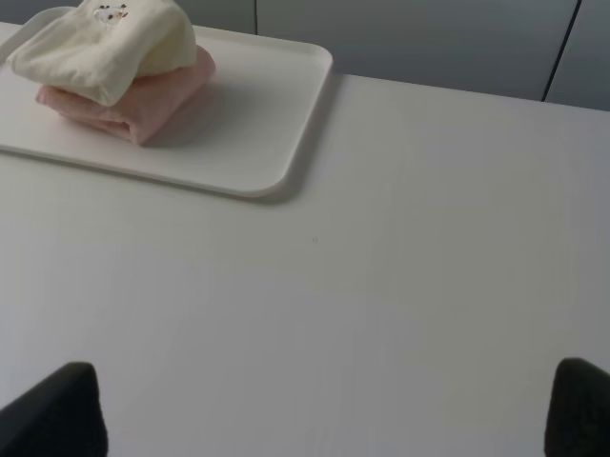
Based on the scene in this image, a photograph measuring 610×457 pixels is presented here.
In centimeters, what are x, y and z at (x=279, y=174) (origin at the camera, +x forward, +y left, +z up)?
(49.9, 2.4, 4.8)

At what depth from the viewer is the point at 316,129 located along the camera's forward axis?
1.750ft

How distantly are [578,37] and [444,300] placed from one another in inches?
14.00

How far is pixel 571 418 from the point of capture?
0.326 feet

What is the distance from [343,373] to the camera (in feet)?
1.258

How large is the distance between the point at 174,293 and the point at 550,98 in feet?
1.586

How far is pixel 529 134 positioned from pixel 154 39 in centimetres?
34.0

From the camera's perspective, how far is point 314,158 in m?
0.510

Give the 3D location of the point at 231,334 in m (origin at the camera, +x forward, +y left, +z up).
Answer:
(0.398, 0.053, -0.071)

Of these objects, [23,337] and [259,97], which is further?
[259,97]

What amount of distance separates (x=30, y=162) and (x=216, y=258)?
0.191 meters

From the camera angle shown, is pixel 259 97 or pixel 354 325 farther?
pixel 259 97

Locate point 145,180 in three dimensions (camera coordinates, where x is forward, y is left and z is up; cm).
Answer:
(48.8, 13.6, 4.2)

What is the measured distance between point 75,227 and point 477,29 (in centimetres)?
45.0

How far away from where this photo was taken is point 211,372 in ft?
1.247

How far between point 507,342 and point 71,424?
1.171 ft

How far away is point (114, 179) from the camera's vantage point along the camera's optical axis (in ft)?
1.595

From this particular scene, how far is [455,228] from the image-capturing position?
1.528 feet

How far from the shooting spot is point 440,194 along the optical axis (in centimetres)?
48.9

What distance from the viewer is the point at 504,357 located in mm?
396
